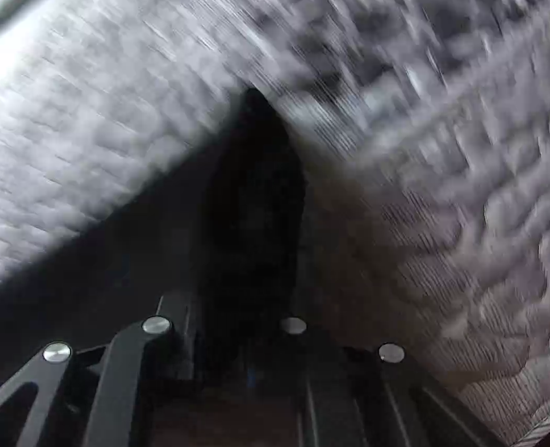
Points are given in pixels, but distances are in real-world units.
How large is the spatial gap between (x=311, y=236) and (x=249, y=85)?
85mm

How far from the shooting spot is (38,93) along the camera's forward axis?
10.21 inches

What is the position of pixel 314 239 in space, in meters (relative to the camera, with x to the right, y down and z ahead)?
(0.017, 0.007, 0.138)

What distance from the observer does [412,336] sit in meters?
0.116

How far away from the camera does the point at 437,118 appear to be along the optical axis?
0.420ft

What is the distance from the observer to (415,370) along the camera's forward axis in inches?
2.74

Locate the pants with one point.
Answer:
(96, 261)

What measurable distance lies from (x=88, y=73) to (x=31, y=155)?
0.093m

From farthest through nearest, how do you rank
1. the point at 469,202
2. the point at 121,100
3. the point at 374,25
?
the point at 121,100 → the point at 374,25 → the point at 469,202

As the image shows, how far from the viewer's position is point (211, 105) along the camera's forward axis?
0.534 feet

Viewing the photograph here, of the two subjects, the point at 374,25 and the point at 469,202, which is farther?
the point at 374,25

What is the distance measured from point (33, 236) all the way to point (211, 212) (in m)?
0.170

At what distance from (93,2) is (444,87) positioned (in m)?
0.402

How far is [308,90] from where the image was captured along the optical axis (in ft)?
0.486

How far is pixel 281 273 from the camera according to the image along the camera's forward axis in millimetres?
133

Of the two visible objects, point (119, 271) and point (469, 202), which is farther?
point (119, 271)

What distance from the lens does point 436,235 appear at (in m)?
0.121

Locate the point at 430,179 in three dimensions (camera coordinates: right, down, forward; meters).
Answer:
(0.068, -0.017, 0.126)
